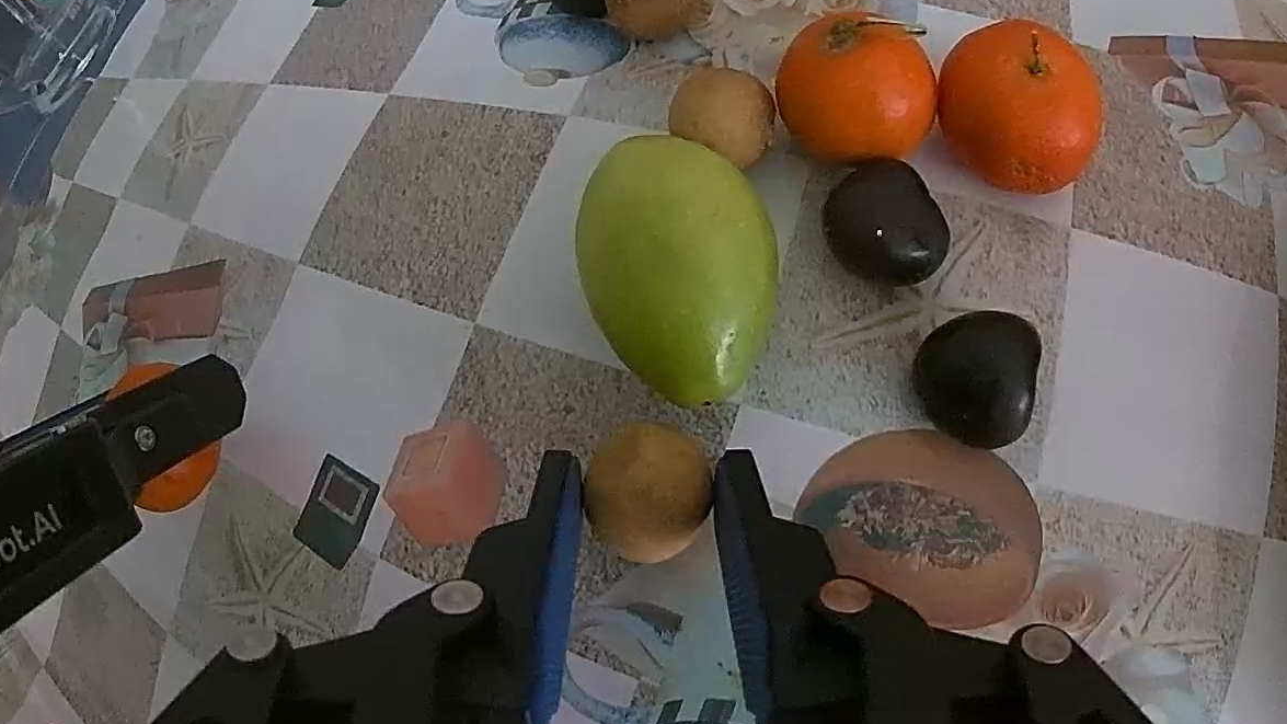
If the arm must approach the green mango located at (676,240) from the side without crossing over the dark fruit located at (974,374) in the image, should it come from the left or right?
left
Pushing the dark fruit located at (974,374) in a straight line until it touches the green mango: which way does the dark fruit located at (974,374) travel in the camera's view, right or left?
left
